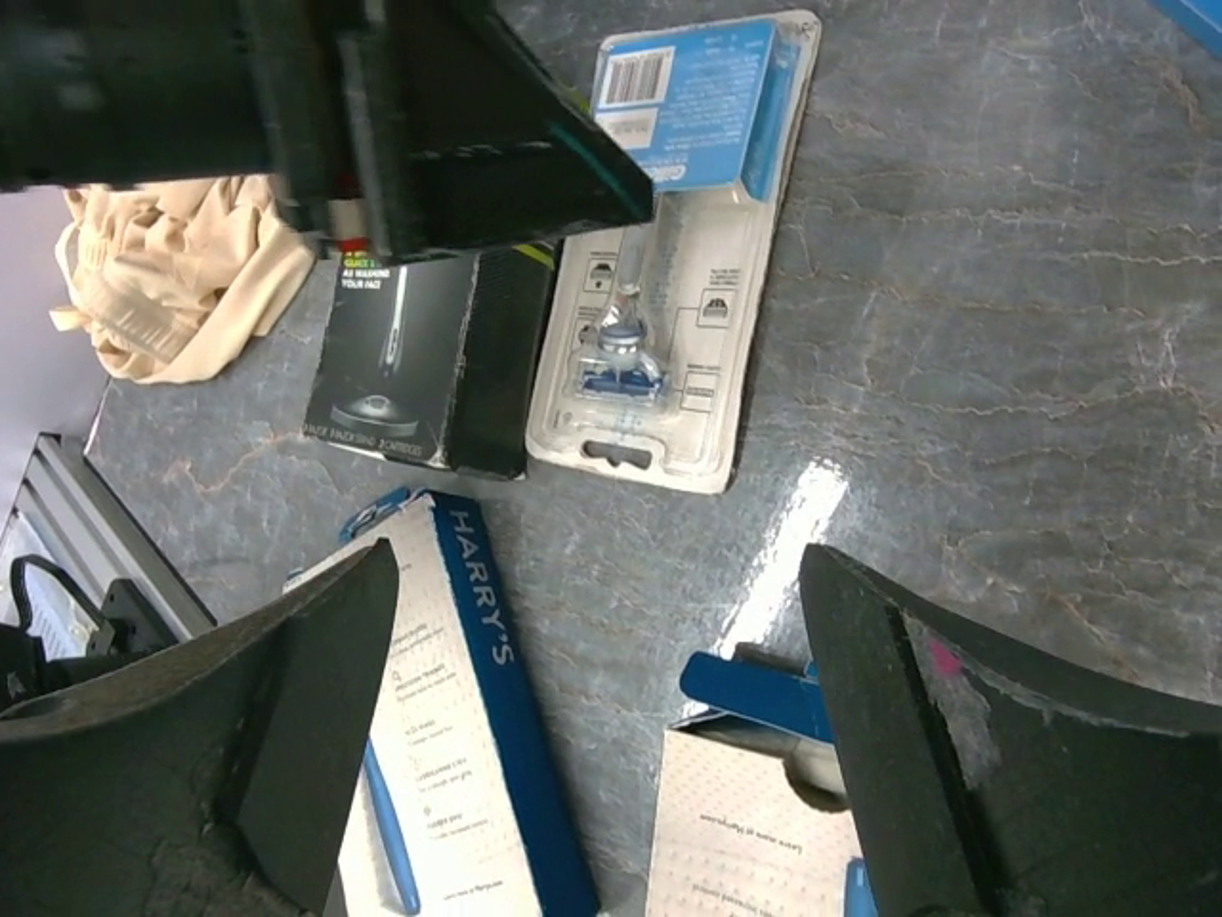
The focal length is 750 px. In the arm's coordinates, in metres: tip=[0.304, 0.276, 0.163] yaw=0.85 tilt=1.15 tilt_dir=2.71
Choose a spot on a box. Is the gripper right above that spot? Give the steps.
Box: at (430, 348)
Where the gripper would land: (818, 583)
Gap right in the picture ≈ -0.144 m
Gap up in the picture ≈ 0.101 m
Picture right, in the arm's axes = (cos(yaw), sin(yaw)) = (cos(0.85), sin(0.85)) = (0.660, 0.751)
Picture up, in the arm's axes = (-sin(yaw), cos(yaw)) = (-0.751, 0.660)
Move = gap right · picture right + gap up · picture up = -0.144 · (0.660, 0.751) + 0.101 · (-0.751, 0.660) = (-0.171, -0.041) m
Target = tip + move = (0.304, 0.276) + (-0.171, -0.041) = (0.133, 0.235) m
Distance to move = √((-0.171)² + (-0.041)²) = 0.176 m
Lined up (within 0.02 m)? 0.176 ≥ 0.02, so no
